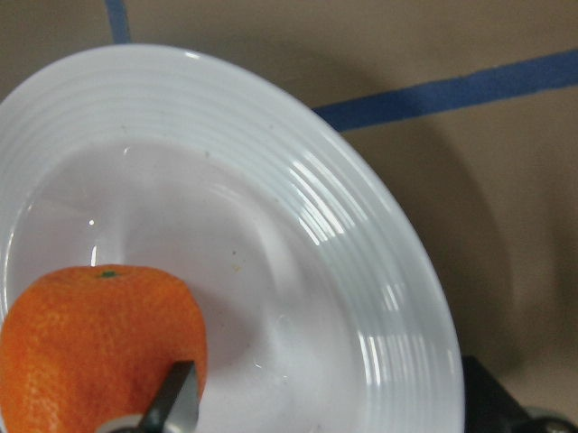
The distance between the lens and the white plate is 14.4 centimetres.
